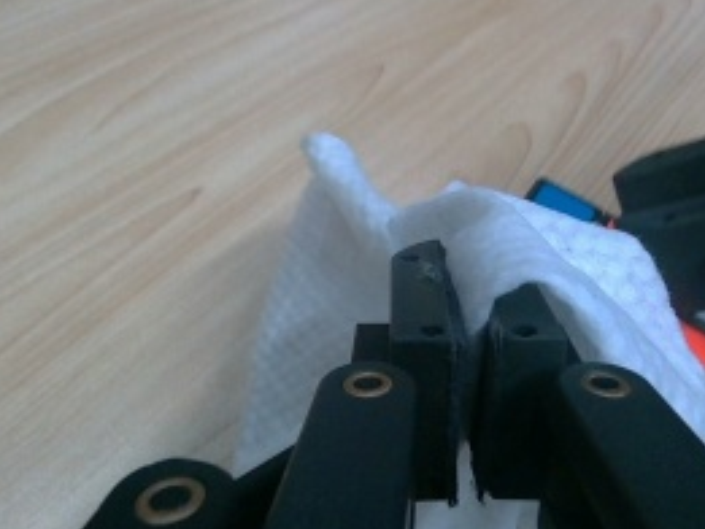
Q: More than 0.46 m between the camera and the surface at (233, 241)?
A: No
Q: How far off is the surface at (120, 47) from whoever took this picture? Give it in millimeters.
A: Approximately 246 mm
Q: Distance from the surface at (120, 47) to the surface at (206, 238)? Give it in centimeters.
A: Approximately 10.4 cm
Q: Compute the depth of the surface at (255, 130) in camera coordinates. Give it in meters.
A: Approximately 0.226 m
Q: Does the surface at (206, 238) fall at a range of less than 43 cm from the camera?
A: Yes
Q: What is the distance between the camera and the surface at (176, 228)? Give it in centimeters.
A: Approximately 19.9 cm
